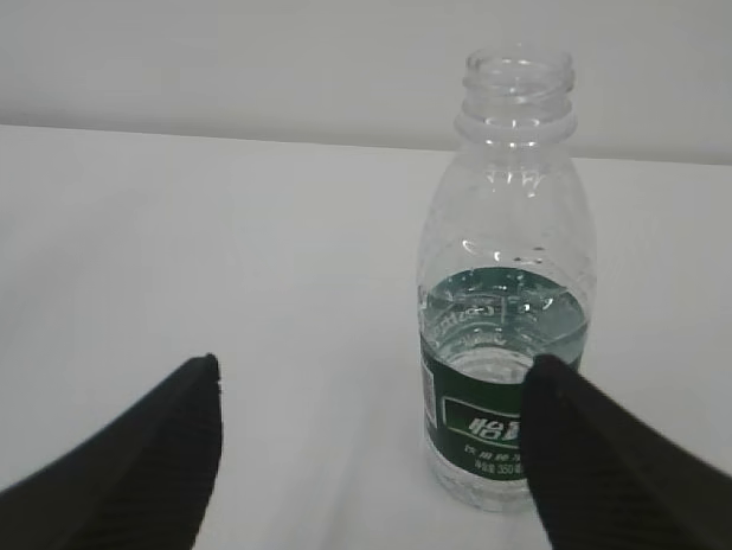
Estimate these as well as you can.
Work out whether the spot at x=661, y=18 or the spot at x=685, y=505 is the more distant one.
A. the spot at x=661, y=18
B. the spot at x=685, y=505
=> A
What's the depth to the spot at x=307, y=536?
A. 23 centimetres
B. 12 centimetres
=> A
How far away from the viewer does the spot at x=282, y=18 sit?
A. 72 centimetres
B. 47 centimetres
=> B
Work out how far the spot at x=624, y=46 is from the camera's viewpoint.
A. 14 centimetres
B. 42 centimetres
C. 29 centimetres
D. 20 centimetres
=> B
